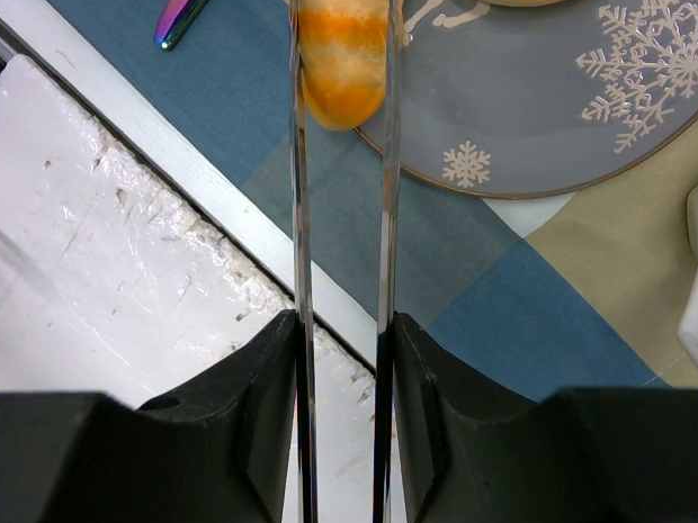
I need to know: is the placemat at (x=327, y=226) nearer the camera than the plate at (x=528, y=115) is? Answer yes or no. no
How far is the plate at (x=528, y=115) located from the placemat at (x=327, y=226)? 12.3cm
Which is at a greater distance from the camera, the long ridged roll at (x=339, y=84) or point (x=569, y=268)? point (x=569, y=268)
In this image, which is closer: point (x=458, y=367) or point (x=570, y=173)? point (x=458, y=367)
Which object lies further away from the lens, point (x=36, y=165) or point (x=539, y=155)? point (x=36, y=165)
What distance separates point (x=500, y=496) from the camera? 5.1cm
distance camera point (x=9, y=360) 32.1cm
